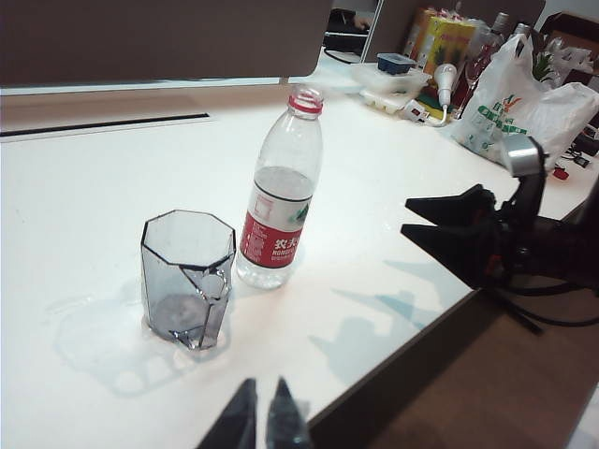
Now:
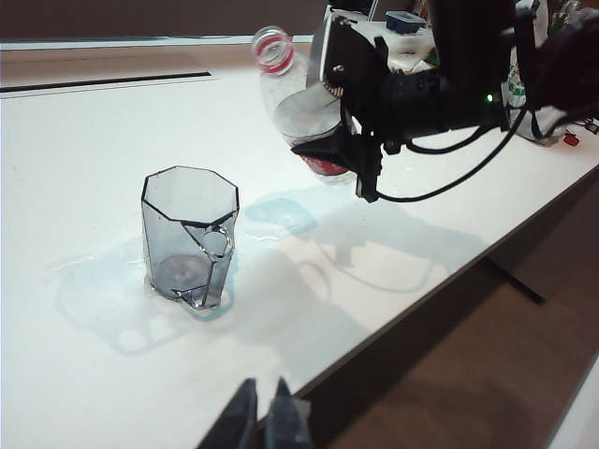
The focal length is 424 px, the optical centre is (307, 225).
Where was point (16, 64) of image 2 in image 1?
[18, 108]
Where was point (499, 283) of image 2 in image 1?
[497, 314]
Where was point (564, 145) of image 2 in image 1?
[554, 179]
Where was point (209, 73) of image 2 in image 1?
[207, 115]
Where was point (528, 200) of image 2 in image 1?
hidden
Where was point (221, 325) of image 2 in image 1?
[218, 365]
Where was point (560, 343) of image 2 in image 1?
[559, 374]
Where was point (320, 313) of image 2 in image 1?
[317, 352]
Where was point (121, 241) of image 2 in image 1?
[119, 283]
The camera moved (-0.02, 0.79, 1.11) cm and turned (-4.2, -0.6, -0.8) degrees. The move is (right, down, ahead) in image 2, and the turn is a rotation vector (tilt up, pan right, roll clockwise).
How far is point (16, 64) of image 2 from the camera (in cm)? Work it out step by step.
In image 1: (18, 108)
Lens distortion: small
Corrected for the turn = (18, 108) rotated by (4.2, 0.6, 0.8) degrees = (20, 71)
Disparity in y = 71 - 64 = 7 px, too small to triangulate
Depth by eye ≈ 64.7 cm
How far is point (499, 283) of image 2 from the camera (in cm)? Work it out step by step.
In image 1: (497, 314)
Lens distortion: small
Corrected for the turn = (497, 314) rotated by (4.2, 0.6, 0.8) degrees = (499, 285)
Disparity in y = 285 - 283 = 2 px, too small to triangulate
Depth by eye ≈ 167.3 cm
